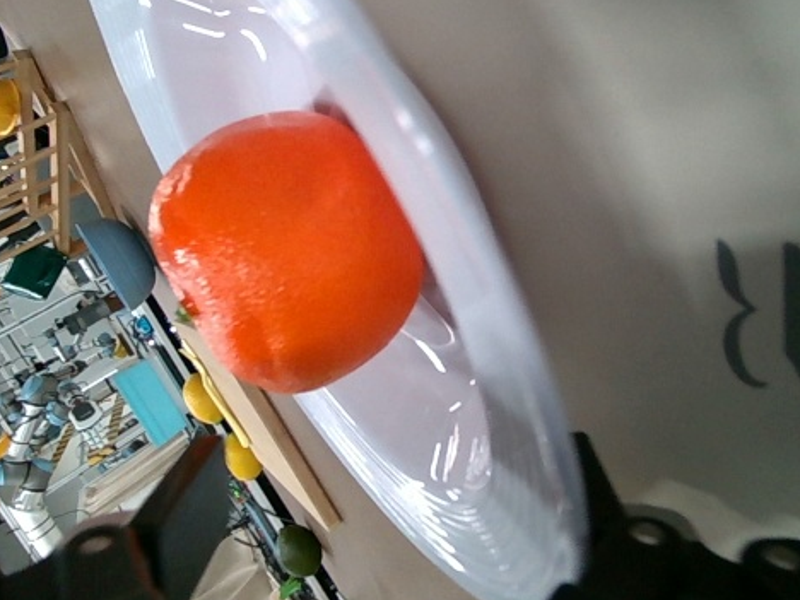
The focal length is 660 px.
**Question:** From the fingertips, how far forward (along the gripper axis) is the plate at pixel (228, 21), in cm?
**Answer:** 5 cm or so.

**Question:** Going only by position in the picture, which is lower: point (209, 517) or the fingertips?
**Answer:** In the picture, point (209, 517) appears lower than the fingertips.

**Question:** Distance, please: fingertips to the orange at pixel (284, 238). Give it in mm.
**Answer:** About 61 mm from the orange at pixel (284, 238).

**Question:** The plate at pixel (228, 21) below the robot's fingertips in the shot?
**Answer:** No.

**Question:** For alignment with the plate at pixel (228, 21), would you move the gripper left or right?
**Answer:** Left, no doubt.

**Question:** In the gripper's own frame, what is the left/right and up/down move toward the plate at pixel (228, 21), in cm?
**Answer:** You'd move 5 cm to the left and 11 cm up.

